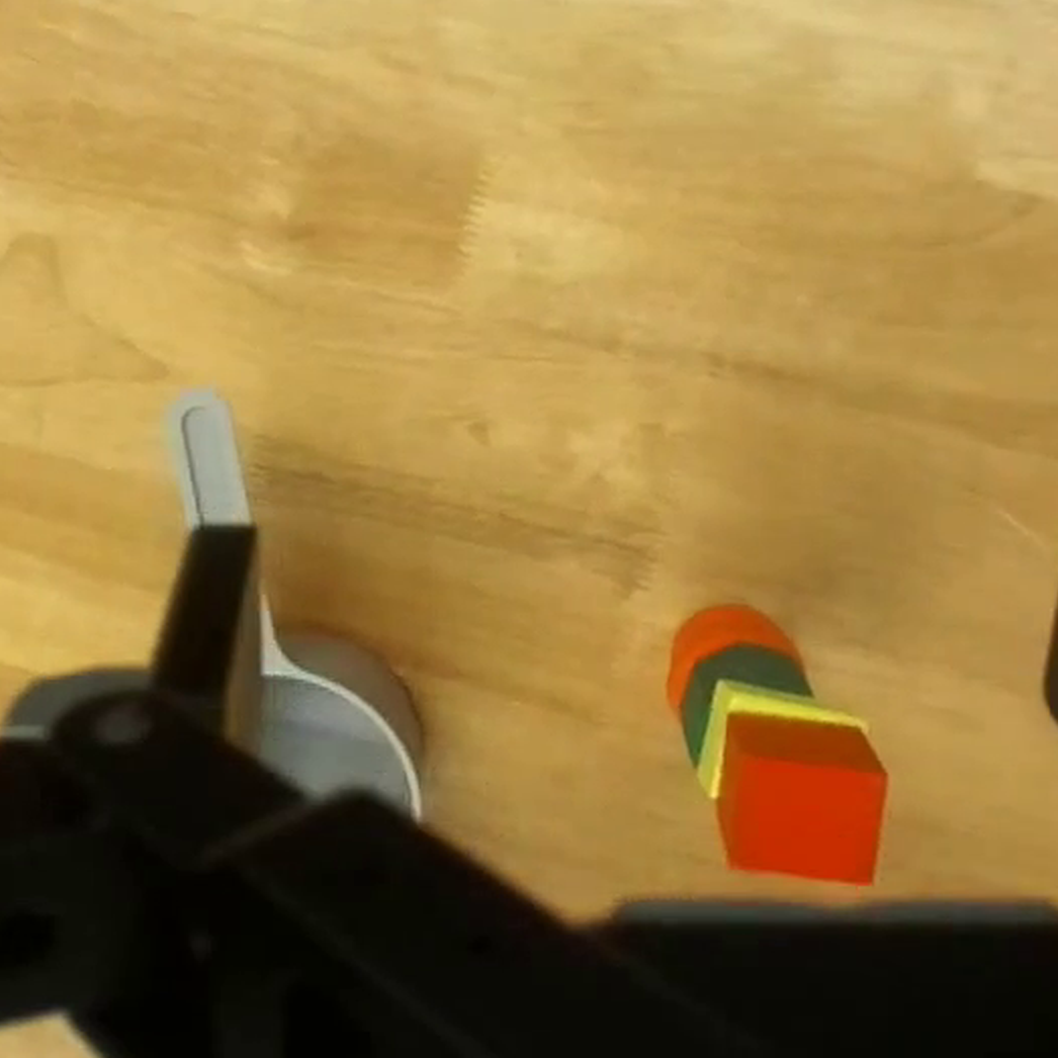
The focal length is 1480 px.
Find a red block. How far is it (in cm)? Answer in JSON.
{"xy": [798, 808], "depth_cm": 33.9}
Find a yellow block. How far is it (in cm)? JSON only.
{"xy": [735, 700], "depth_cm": 37.2}
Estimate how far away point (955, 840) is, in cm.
48.0
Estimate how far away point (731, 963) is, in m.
0.092
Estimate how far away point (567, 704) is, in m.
0.488
